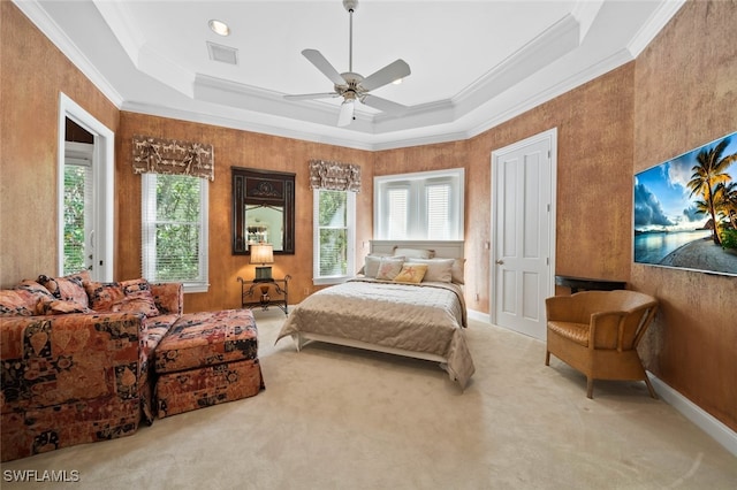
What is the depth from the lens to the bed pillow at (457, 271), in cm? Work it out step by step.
Edges: (458, 258), (457, 284)
Real span across the line of sight ≈ 37.6 cm
Span in the image = √((458 − 457)² + (284 − 258)²) = 26 px
Focal length ≈ 300 px
Depth = focal length × real span ÷ span in the image = 300 × 37.6 ÷ 26 = 433.8 cm
